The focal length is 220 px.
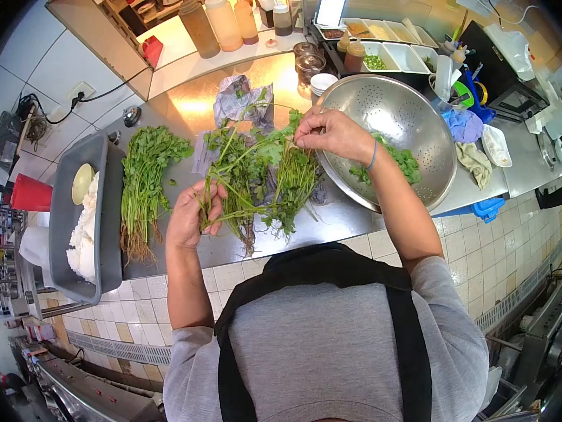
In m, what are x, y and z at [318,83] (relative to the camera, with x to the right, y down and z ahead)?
(0.092, -0.324, 0.472)

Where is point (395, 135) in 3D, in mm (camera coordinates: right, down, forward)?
(296, -201, 479)

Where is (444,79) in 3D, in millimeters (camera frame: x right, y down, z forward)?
(464, -388, 394)

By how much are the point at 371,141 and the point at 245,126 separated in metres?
0.37

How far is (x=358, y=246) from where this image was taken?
119.8 centimetres

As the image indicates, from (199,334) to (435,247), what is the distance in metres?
0.40

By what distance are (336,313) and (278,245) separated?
0.962ft

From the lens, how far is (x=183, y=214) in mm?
291

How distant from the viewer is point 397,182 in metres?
0.27

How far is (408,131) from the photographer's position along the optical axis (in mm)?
459

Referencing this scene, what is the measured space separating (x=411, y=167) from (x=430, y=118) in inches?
5.35

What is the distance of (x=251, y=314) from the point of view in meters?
0.22

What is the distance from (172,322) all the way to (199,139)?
0.45 metres

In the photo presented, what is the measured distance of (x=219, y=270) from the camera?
4.339 ft

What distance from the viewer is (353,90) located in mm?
431

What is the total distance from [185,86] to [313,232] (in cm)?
62.4

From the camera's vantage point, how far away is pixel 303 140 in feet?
0.98

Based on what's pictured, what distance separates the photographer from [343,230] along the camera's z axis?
477 millimetres
